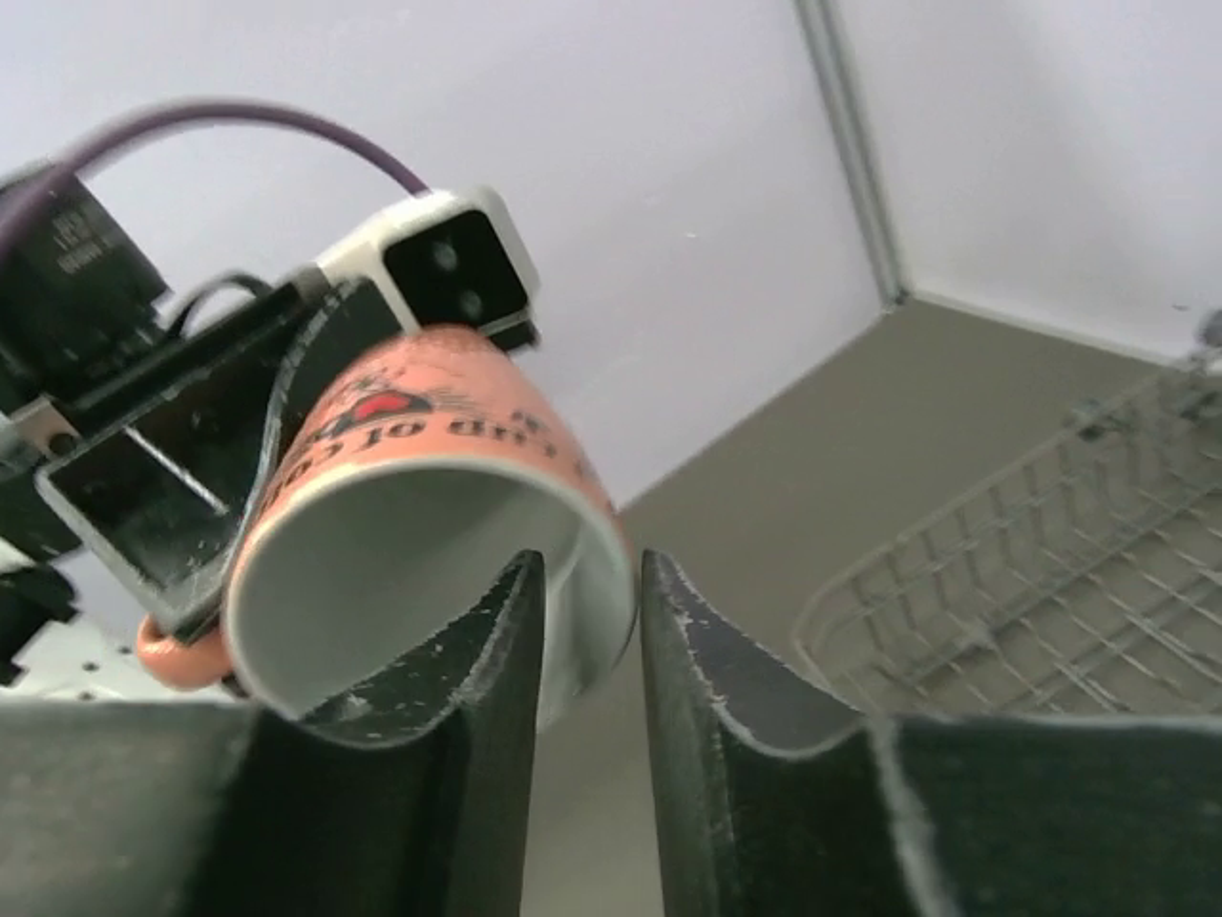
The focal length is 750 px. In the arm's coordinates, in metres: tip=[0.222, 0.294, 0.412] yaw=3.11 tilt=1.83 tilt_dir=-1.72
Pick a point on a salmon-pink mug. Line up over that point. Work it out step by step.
Salmon-pink mug: pixel (388, 568)
Spot straight below the gripper: (591, 566)
Gap right in the picture ≈ -0.044 m
Gap up in the picture ≈ 0.010 m
Picture right, in the arm's axes = (cos(yaw), sin(yaw)) = (cos(3.11), sin(3.11)) = (-1.000, 0.032)
Picture up, in the arm's axes = (-sin(yaw), cos(yaw)) = (-0.032, -1.000)
Move = gap right * picture right + gap up * picture up = -0.044 * (-1.000, 0.032) + 0.010 * (-0.032, -1.000) = (0.044, -0.011) m
Goal = tip + move = (0.222, 0.294) + (0.044, -0.011) = (0.266, 0.283) m
Length of the move = sqrt(0.044^2 + (-0.011)^2) = 0.045 m
Lined up already (within 0.02 m)? 0.045 >= 0.02, so no
